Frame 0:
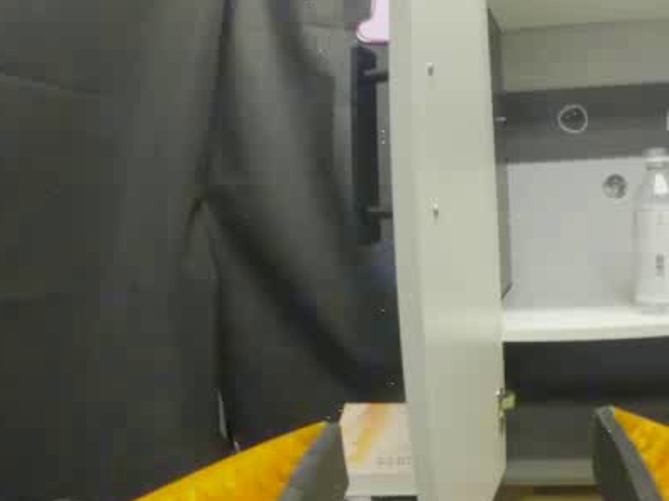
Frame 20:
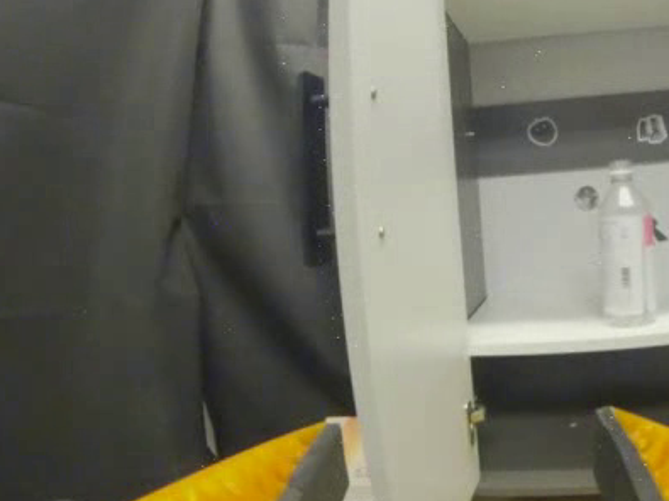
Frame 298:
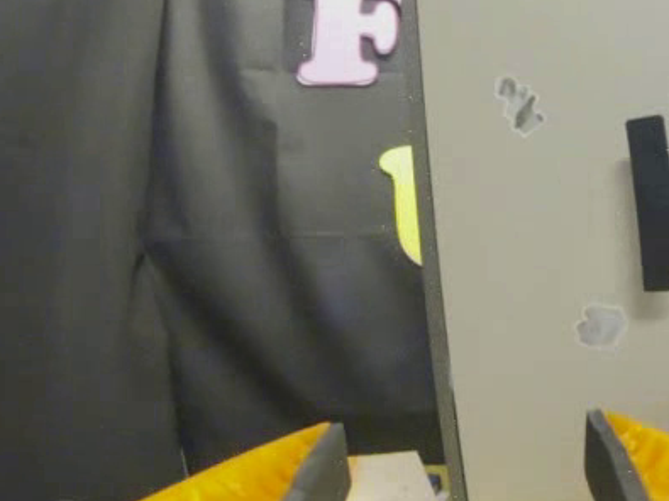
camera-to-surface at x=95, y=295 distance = 97 cm
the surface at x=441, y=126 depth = 52 cm
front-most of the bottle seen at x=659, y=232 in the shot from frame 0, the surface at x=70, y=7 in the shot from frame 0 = The bottle seen at x=659, y=232 in the shot from frame 0
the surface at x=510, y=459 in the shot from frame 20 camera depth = 61 cm
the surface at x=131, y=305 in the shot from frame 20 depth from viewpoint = 104 cm
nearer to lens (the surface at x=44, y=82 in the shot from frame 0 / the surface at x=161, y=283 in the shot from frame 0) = The surface at x=44, y=82 in the shot from frame 0
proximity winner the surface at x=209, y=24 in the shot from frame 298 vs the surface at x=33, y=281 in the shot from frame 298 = The surface at x=33, y=281 in the shot from frame 298
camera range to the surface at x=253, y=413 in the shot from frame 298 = 112 cm
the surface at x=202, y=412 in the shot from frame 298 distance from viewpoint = 113 cm
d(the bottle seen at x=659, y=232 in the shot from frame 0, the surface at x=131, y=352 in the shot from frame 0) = 91 cm
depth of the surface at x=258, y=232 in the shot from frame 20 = 117 cm
